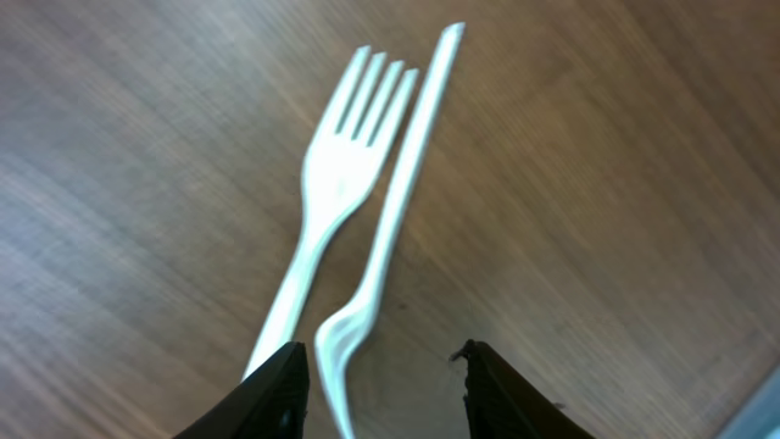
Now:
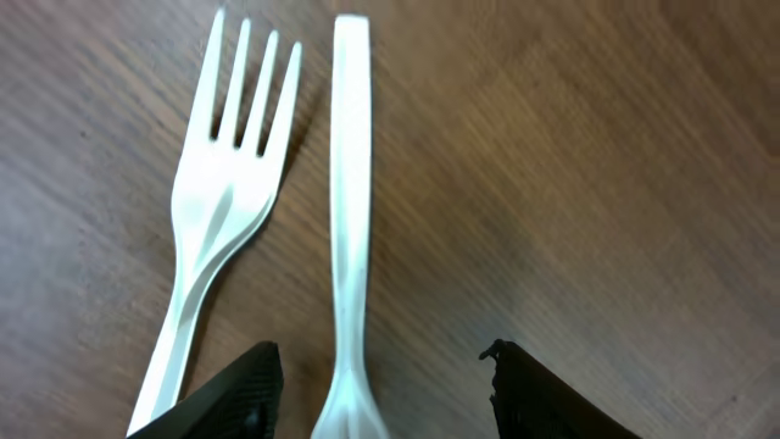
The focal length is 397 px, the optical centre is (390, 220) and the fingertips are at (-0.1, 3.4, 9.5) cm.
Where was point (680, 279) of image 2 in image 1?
[675, 257]
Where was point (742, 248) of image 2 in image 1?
[724, 234]
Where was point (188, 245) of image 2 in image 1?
[312, 212]
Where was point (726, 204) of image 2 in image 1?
[711, 198]
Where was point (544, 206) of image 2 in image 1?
[570, 192]
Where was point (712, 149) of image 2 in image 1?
[699, 154]
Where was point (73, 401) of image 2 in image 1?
[216, 327]
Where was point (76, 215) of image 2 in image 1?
[233, 184]
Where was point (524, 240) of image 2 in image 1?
[555, 219]
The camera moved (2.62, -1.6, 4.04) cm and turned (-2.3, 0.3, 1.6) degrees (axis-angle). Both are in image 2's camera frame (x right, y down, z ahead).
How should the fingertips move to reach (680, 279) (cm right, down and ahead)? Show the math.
Same point in image 1: (675, 257)
Lens distortion: small
With the camera's turn undone = (675, 257) rotated by (2.3, -0.3, -1.6) degrees = (672, 233)
Parallax in y = 233 - 279 = -46 px
Pixels from centre = 233 - 220 = 13 px
Depth = (focal length × move down - pixels from centre × move ahead) / parallax = (397 × (-1.6) - 13 × 4.04) / (-46) = (-635.2 - 52.52) / (-46) = -687.72 / (-46) = 15.0 cm
Right of the camera ≈ 11.1 cm
Down from the camera ≈ 2.3 cm
Offset = (right, down, depth) - fingertips = (11.1, 2.3, 15.0) - (-0.1, 3.4, 9.5) = (11.2, -1.1, 5.5) cm
If I closed now, would that point be between the fingertips? no
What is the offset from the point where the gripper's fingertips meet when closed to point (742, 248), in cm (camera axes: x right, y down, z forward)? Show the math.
Same point in image 1: (724, 234)
Lens distortion: small
With the camera's turn undone = (724, 234) rotated by (2.3, -0.3, -1.6) degrees = (720, 209)
Parallax in y = 209 - 248 = -39 px
Pixels from centre = 209 - 220 = -11 px
Depth = (focal length × move down - pixels from centre × move ahead) / parallax = (397 × (-1.6) - (-11) × 4.04) / (-39) = (-635.2 - (-44.44)) / (-39) = -590.76 / (-39) = 15.1 cm
Right of the camera ≈ 13.6 cm
Down from the camera ≈ 1.1 cm
Offset = (right, down, depth) - fingertips = (13.6, 1.1, 15.1) - (-0.1, 3.4, 9.5) = (13.7, -2.3, 5.6) cm
If I closed now, would that point be between the fingertips? no
